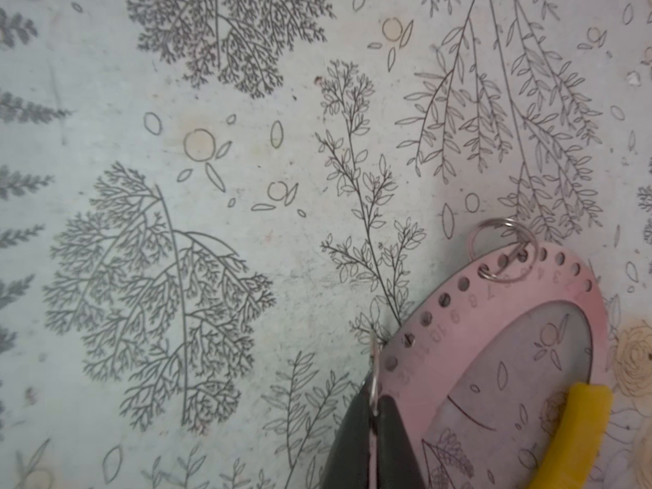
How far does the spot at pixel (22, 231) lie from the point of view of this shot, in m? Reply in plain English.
The spot at pixel (22, 231) is at a depth of 0.107 m.
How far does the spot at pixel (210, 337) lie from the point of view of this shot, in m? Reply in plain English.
The spot at pixel (210, 337) is at a depth of 0.112 m.
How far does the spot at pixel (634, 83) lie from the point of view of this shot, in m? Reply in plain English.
The spot at pixel (634, 83) is at a depth of 0.122 m.
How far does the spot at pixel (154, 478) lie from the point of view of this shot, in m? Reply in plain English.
The spot at pixel (154, 478) is at a depth of 0.112 m.
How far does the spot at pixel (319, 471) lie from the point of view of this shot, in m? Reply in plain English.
The spot at pixel (319, 471) is at a depth of 0.117 m.
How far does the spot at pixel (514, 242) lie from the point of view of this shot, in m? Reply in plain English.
The spot at pixel (514, 242) is at a depth of 0.114 m.
